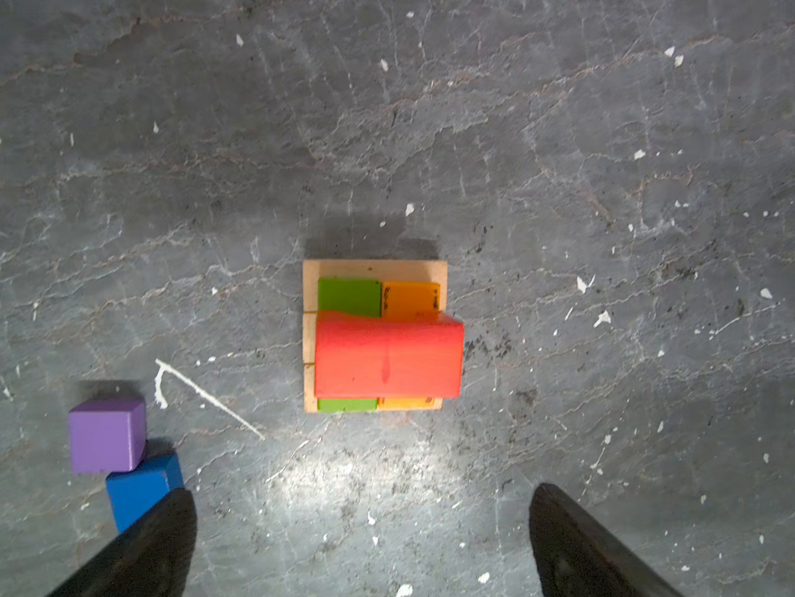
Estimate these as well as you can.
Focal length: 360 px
Prompt: Considering the orange block at (409,299) and the orange-red block at (377,357), which is farther from the gripper's fingertip position?
Response: orange block

Prompt: Given a maximum fingertip travel of 9 inches, is the green block at (352,296) out of reach of the gripper? Reply YES or NO.
Response: NO

